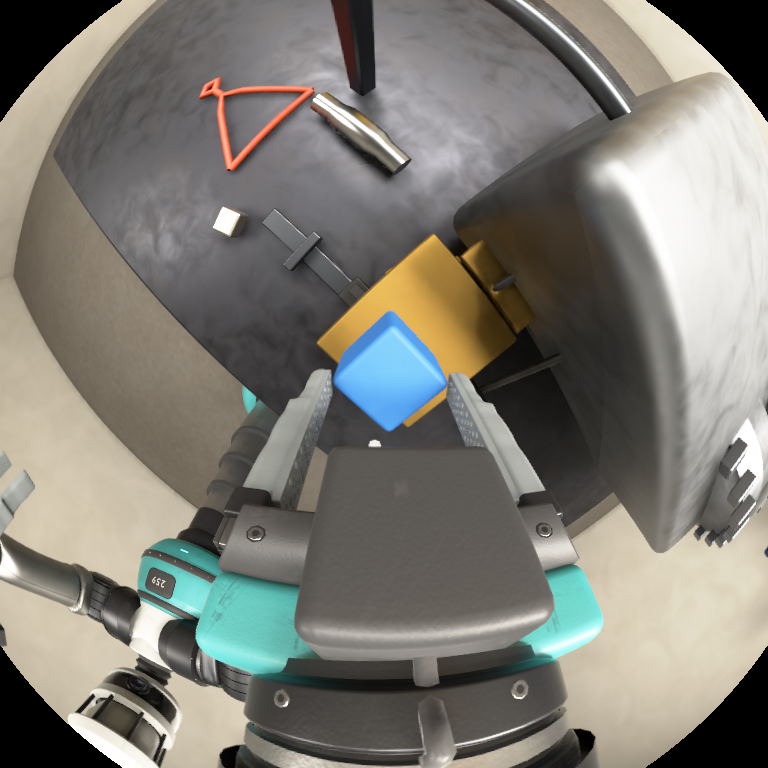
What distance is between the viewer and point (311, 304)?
17.96 inches

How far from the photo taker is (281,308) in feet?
1.50

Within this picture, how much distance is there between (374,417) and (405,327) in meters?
0.06

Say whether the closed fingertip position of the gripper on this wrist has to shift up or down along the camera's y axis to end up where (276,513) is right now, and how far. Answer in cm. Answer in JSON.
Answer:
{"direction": "down", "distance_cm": 3.1}

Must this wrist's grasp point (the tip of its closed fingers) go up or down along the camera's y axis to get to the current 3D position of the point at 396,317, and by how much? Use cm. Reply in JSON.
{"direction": "up", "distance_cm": 4.2}

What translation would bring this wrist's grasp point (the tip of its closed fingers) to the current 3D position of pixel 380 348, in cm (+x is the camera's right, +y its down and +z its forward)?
(-0.5, -1.9, -2.0)

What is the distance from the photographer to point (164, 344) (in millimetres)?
1269

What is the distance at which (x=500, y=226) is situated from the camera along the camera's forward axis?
0.670 feet

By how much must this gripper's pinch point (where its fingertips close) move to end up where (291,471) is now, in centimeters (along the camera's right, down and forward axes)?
(-3.5, 3.0, -8.1)

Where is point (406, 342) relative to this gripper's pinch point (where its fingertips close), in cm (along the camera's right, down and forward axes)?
(0.8, -2.2, -2.1)

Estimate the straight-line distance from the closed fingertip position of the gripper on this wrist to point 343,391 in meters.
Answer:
0.03

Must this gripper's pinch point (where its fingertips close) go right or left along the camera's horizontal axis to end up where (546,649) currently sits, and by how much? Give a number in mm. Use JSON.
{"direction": "right", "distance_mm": 25}

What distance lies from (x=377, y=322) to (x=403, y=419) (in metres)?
0.07

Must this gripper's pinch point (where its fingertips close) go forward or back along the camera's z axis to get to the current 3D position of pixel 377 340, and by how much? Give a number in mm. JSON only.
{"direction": "back", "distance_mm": 21}

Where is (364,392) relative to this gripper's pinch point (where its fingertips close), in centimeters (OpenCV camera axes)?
(-1.5, 0.5, -0.9)

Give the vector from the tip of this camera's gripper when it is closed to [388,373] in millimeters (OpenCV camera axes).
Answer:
(-1, -6, -14)

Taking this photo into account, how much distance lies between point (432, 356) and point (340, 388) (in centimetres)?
6.5

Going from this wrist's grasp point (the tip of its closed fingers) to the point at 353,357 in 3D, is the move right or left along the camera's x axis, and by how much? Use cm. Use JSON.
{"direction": "left", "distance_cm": 2.1}

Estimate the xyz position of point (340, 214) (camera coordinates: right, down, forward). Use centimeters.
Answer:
(-7.0, -27.3, 39.1)

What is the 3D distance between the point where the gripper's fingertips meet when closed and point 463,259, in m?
0.20
